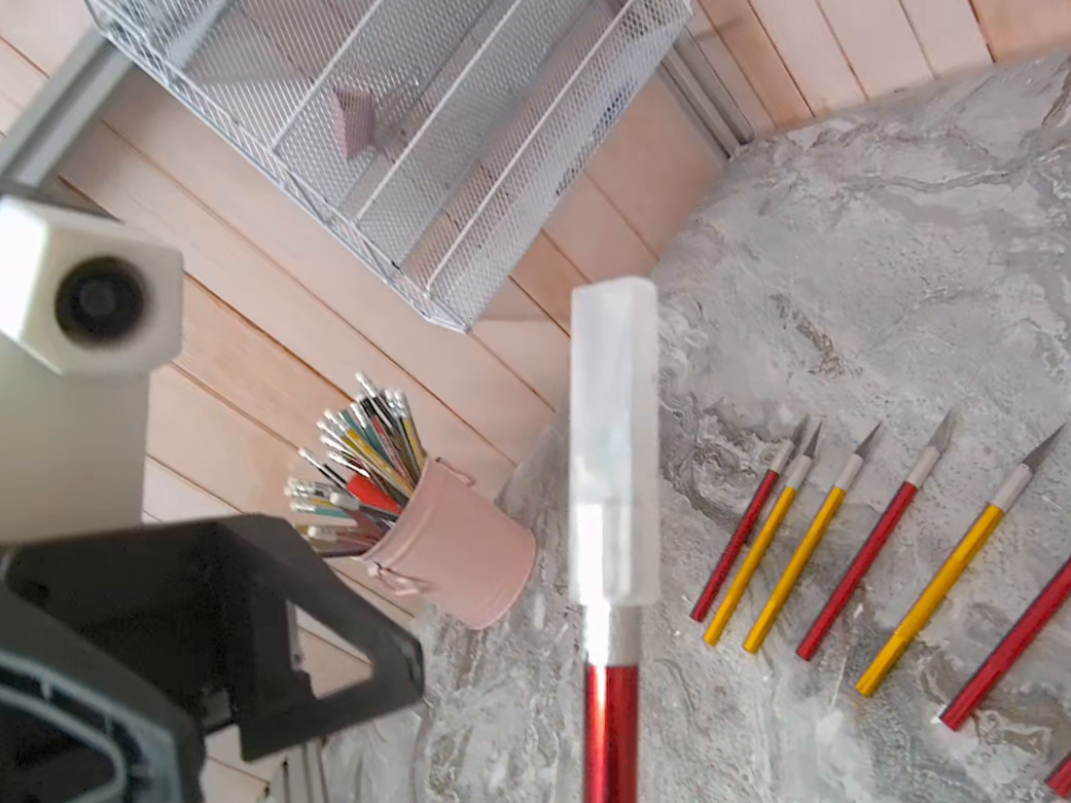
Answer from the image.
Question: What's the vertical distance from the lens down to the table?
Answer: 27.0 cm

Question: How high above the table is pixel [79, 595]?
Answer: 26.3 cm

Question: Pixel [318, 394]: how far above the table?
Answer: 17.9 cm

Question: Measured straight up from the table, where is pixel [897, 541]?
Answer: 0.0 cm

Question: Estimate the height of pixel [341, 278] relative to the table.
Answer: 21.8 cm

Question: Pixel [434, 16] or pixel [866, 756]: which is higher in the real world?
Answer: pixel [434, 16]

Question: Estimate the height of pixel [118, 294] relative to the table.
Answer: 29.0 cm

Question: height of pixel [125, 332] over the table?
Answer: 28.5 cm

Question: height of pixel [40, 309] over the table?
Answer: 29.8 cm

